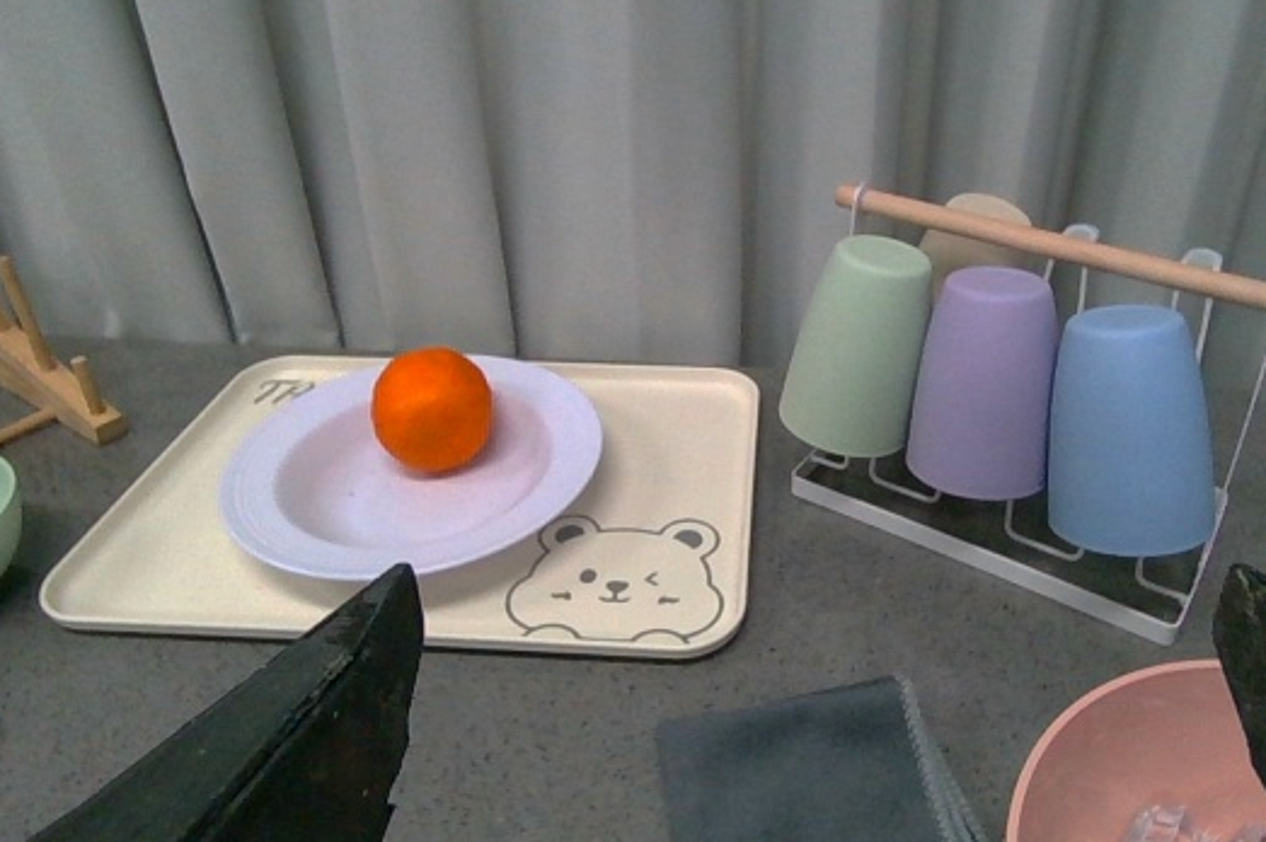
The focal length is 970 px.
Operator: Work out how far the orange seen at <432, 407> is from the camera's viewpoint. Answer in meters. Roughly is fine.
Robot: 0.58
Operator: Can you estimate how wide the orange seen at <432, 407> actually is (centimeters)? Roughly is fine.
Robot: 7
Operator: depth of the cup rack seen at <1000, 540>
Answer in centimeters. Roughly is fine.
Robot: 55
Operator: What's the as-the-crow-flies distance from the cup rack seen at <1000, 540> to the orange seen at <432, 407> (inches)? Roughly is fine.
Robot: 14
